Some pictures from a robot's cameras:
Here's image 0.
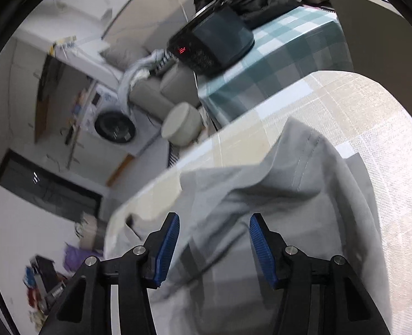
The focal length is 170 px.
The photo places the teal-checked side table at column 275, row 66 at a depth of 45.9 cm.
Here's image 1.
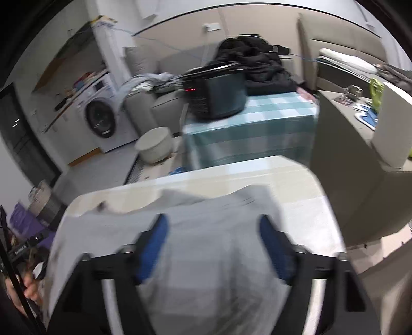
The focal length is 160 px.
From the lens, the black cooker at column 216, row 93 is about 61.2 cm away.
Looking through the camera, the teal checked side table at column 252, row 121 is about 63.4 cm away.
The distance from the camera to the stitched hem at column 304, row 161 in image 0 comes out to 13.0 cm.
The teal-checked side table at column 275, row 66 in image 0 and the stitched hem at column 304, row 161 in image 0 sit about 48.8 cm from each other.
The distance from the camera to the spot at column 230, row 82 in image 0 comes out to 52.0 cm.
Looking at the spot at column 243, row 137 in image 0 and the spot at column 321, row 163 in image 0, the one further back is the spot at column 243, row 137 in image 0.
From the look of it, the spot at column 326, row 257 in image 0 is 9.0 cm from the camera.
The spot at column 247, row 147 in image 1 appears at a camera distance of 70.5 cm.
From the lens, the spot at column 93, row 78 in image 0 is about 131.9 cm away.
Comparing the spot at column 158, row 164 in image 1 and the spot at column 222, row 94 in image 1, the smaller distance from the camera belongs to the spot at column 222, row 94 in image 1.
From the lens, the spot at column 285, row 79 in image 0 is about 48.7 cm away.
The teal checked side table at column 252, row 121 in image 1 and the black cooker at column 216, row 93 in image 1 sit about 19.9 cm from each other.
